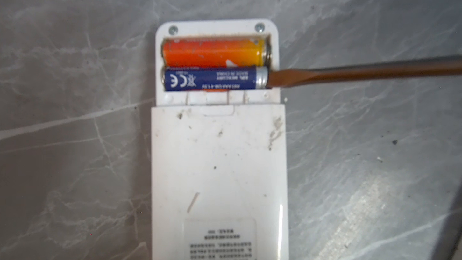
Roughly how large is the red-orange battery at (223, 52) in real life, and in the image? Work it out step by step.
Actual size ~ 4.5 cm
Opposite edges: (162, 53), (269, 52)
Size in the image = sqrt((269 - 162)**2 + (53 - 52)**2) = 107 px
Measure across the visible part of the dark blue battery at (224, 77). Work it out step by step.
Actual size ~ 4.3 cm
Opposite edges: (164, 79), (267, 77)
Size in the image = sqrt((267 - 164)**2 + (79 - 77)**2) = 103 px
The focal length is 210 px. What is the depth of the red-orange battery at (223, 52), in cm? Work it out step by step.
Distance from the camera = focal length * actual size / size in the image = 210 * 4.5 / 107 = 8.8 cm
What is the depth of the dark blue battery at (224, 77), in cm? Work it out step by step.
Distance from the camera = focal length * actual size / size in the image = 210 * 4.3 / 103 = 8.8 cm
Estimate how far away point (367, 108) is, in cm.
10.0
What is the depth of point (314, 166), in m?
0.10
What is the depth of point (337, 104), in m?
0.10
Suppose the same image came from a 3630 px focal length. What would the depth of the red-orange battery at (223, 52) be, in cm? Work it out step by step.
Distance from the camera = focal length * actual size / size in the image = 3630 * 4.5 / 107 = 152.7 cm
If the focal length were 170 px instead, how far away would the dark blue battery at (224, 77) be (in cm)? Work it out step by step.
Distance from the camera = focal length * actual size / size in the image = 170 * 4.3 / 103 = 7.1 cm
